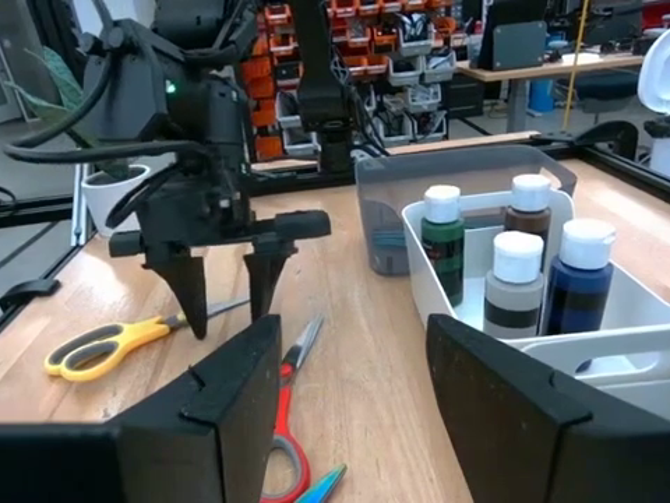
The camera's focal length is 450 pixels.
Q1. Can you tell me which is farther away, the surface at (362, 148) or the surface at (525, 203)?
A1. the surface at (362, 148)

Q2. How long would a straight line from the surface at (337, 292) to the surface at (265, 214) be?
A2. 23.9 centimeters

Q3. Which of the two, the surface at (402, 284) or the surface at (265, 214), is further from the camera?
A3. the surface at (265, 214)

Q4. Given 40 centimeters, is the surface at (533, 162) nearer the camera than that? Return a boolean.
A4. false

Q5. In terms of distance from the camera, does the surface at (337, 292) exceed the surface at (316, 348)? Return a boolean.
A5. true

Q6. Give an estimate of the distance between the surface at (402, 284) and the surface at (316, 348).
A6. 11.9 centimeters

